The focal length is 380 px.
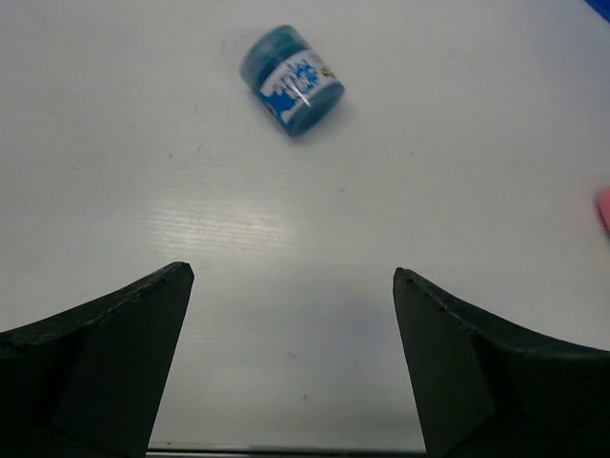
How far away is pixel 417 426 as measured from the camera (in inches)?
13.64

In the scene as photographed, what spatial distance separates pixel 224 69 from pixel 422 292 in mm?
323

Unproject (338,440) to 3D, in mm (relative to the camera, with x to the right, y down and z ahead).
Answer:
(31, 191, 342)

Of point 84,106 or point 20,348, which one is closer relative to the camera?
point 20,348

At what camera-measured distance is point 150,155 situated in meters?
0.350

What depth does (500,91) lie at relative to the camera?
37.4cm

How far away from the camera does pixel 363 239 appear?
1.167ft

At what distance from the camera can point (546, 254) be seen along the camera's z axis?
0.364 metres

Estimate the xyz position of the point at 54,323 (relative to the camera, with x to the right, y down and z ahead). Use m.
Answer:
(-0.058, 0.021, 0.086)

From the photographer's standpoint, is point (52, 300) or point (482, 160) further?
point (482, 160)

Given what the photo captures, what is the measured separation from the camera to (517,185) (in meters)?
0.368

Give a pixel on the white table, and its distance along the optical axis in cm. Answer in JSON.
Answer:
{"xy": [428, 144], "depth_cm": 36.6}

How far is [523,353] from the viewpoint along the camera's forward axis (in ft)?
0.209

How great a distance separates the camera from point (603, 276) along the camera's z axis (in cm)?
36.6

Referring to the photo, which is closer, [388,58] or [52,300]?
[52,300]

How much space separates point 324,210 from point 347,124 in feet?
0.285

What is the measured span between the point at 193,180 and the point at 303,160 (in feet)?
0.344

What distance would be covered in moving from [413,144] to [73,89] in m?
0.328
